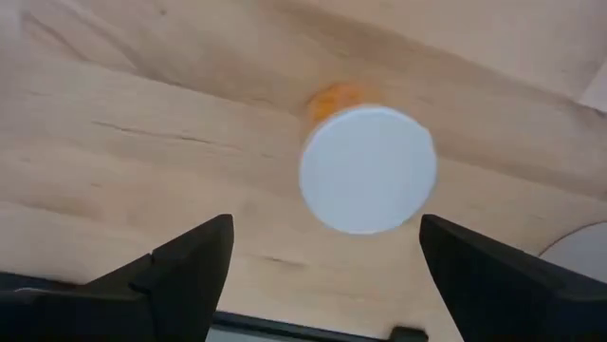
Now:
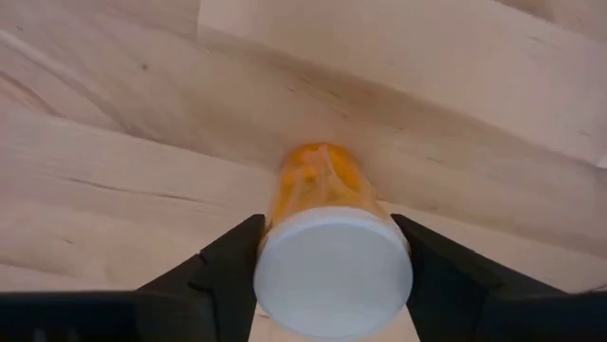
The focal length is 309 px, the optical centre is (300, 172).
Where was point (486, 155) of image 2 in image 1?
[476, 95]
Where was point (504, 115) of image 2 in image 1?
[492, 55]
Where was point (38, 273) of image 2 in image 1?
[65, 217]
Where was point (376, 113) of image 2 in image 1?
[374, 54]
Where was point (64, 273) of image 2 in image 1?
[89, 216]
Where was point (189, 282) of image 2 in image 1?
on the gripper
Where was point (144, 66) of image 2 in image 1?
[163, 12]
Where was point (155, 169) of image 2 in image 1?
[172, 112]
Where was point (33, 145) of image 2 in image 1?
[62, 90]
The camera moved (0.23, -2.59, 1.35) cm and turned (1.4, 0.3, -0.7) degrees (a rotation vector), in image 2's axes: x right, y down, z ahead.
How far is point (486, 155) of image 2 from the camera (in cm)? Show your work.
Same point in image 1: (476, 95)
Lens distortion: small
With the camera's turn undone = (476, 95) rotated by (-1.4, -0.3, 0.7) degrees = (474, 105)
Disparity in y = 105 - 155 = -50 px
Pixels from centre = 105 - 172 = -67 px
Depth = (focal length * move down - pixels from centre * move ahead) / disparity = (309 * (-2.59) - (-67) * 1.35) / (-50) = (-800.31 - (-90.45)) / (-50) = -709.86 / (-50) = 14.2 cm
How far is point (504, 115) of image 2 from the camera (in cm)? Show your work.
Same point in image 1: (492, 55)
Lens distortion: small
With the camera's turn undone = (492, 55) rotated by (-1.4, -0.3, 0.7) degrees = (489, 66)
Disparity in y = 66 - 115 = -49 px
Pixels from centre = 66 - 172 = -106 px
Depth = (focal length * move down - pixels from centre * move ahead) / disparity = (309 * (-2.59) - (-106) * 1.35) / (-49) = (-800.31 - (-143.1)) / (-49) = -657.21 / (-49) = 13.4 cm
